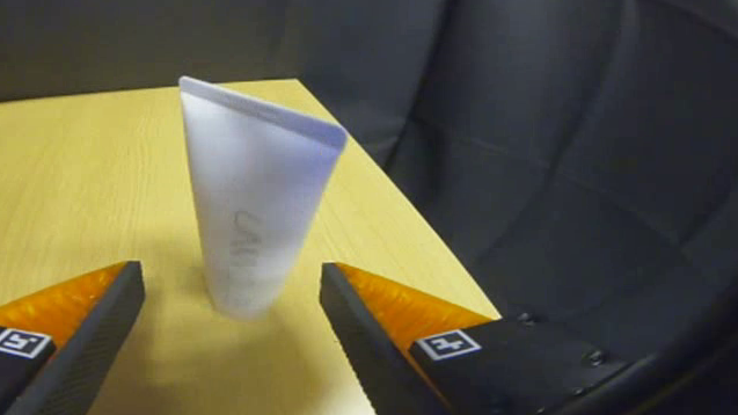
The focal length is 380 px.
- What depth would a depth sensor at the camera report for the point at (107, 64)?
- 12.9 in.
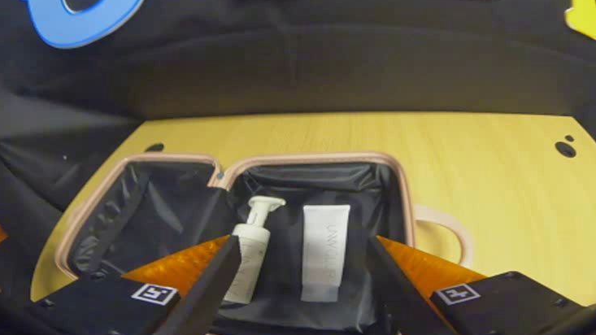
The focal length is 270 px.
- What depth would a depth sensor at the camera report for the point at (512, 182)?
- 12.3 in.
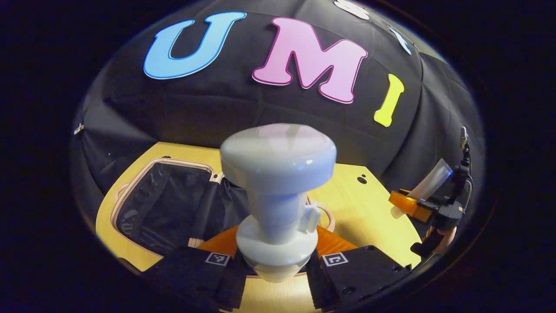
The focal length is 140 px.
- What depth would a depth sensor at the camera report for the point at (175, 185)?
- 10.9 in.
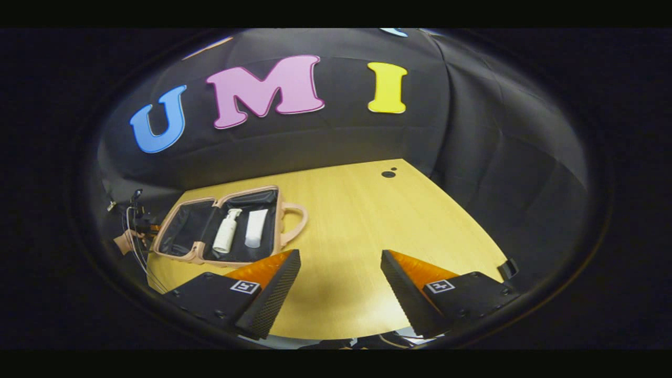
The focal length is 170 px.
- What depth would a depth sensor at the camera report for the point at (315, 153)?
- 24.4 in.
